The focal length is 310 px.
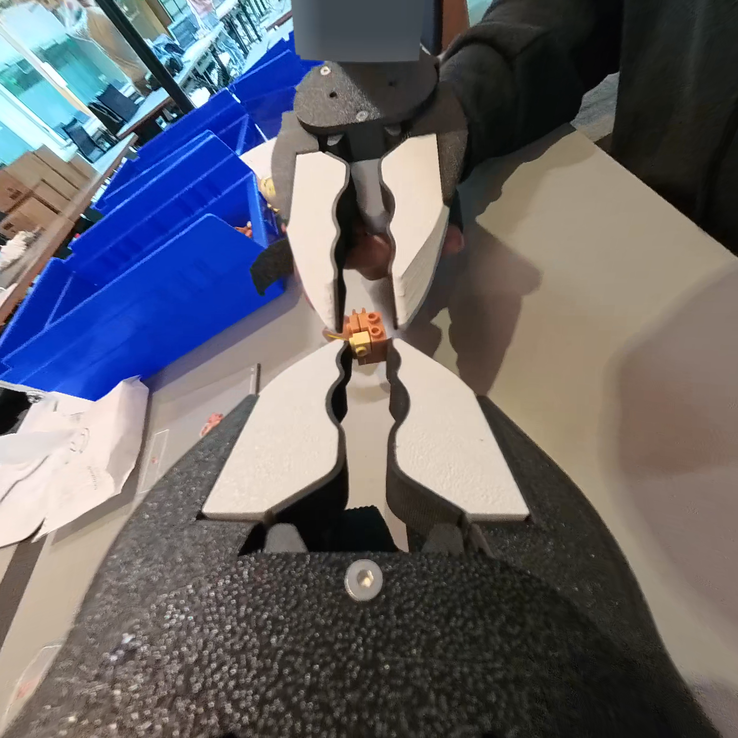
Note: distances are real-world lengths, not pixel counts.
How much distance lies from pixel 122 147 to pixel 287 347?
3.126 m

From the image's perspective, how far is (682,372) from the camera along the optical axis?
0.498ft

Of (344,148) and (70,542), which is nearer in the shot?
(344,148)

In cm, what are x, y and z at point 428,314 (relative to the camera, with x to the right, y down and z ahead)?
(4.5, -4.1, 23.5)

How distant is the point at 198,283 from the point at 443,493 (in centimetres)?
30.0

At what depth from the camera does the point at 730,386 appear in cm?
14.2

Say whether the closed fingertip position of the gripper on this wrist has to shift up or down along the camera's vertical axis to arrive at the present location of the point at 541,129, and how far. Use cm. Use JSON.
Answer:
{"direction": "up", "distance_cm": 20.1}

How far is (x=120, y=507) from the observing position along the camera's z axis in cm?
27.3

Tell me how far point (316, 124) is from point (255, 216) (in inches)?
8.12

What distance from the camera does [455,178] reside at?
0.136m

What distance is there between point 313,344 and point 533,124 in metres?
0.268

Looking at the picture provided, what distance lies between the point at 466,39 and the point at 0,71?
7124 millimetres

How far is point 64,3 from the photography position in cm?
349.5

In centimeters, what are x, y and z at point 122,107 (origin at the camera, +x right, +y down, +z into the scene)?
(-276.6, -293.9, 347.4)

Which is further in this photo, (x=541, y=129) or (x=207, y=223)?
(x=541, y=129)

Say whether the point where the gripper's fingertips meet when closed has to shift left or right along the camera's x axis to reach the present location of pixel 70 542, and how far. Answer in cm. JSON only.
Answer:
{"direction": "left", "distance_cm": 26.7}

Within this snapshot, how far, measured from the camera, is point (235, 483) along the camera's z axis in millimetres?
68

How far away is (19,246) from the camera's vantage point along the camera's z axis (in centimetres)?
171.6

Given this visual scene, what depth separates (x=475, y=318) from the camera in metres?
0.216

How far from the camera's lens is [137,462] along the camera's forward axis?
0.965 ft

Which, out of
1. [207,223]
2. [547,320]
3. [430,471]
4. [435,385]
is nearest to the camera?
[430,471]

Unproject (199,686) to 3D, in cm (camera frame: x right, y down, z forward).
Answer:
(-2.1, 4.0, 3.9)

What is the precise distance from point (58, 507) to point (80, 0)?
5859mm

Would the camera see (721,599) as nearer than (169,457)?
Yes

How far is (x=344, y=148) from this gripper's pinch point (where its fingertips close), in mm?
104

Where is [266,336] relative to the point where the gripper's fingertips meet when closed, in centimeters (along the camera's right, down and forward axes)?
(-10.0, -2.1, 16.3)

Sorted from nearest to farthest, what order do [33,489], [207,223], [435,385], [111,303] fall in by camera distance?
[435,385]
[207,223]
[111,303]
[33,489]
